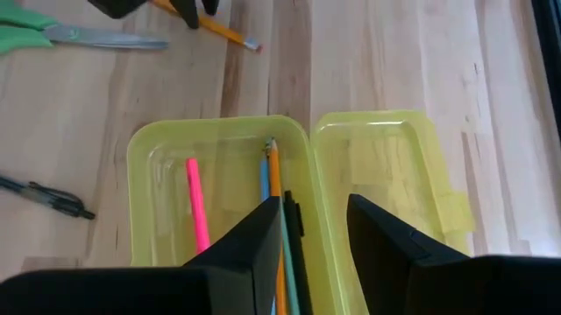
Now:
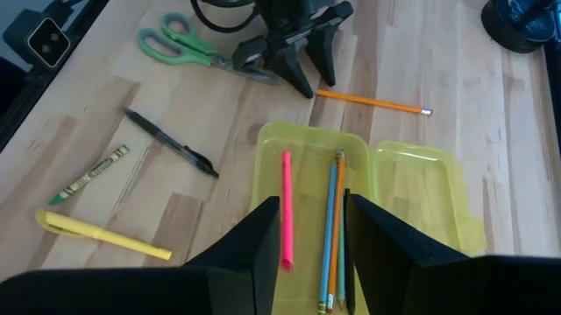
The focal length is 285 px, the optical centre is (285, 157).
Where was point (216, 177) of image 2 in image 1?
[91, 218]
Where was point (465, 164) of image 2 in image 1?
[437, 119]
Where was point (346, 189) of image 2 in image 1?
[286, 192]
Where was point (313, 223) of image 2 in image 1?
hidden
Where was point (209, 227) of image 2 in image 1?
hidden
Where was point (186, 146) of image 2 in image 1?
[32, 183]
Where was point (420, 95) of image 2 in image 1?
[371, 36]
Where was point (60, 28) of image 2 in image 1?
out of view
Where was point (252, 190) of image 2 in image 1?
[151, 224]
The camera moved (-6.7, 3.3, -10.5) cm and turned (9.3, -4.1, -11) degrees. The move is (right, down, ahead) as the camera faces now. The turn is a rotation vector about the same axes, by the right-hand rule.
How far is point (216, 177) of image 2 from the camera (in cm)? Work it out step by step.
Match in image 1: (91, 218)
Lens distortion: small
Without the rotation = (91, 218) rotated by (-9.3, 4.1, 11) degrees = (101, 227)
Shift in x = 101 - 216 = -115 px
Pixels from centre = 101 - 285 = -184 px
Depth = (focal length * move right - pixels from centre * move ahead) / shift = (285 * (-6.7) - (-184) * (-10.5)) / (-115) = (-1909.5 - 1932) / (-115) = -3841.5 / (-115) = 33.4 cm
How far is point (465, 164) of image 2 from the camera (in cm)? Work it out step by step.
Match in image 1: (437, 119)
Lens distortion: small
Without the rotation = (437, 119) rotated by (-9.3, 4.1, 11) degrees = (464, 198)
Shift in y = 198 - 164 = 34 px
Pixels from centre = 198 - 157 = 41 px
Depth = (focal length * move down - pixels from centre * move ahead) / shift = (285 * 3.3 - 41 * (-10.5)) / 34 = (940.5 - (-430.5)) / 34 = 1371 / 34 = 40.3 cm
